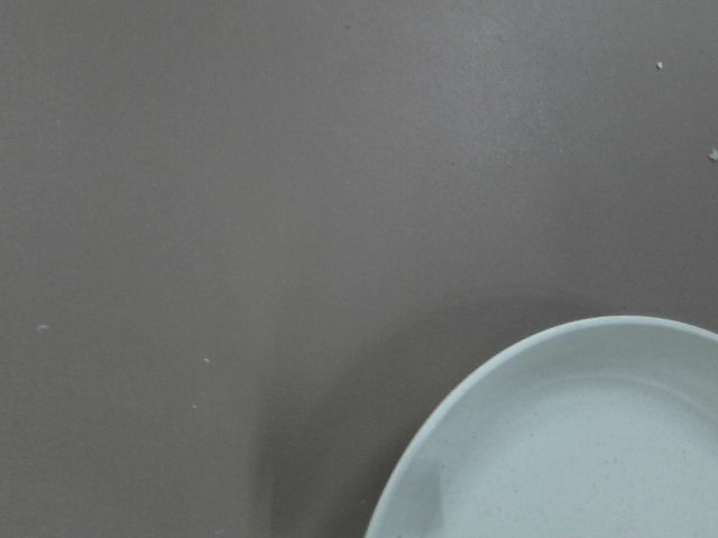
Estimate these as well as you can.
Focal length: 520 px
| pixel column 350, row 25 range from camera | 21.4 cm |
| pixel column 368, row 31 vs pixel column 81, row 228 farther | pixel column 368, row 31 |
| pixel column 410, row 67 camera depth | 21.5 cm |
| pixel column 524, row 364 distance from lens | 17.5 cm |
| distance from camera to pixel column 424, row 309 | 19.2 cm |
| camera depth of pixel column 424, row 54 | 21.8 cm |
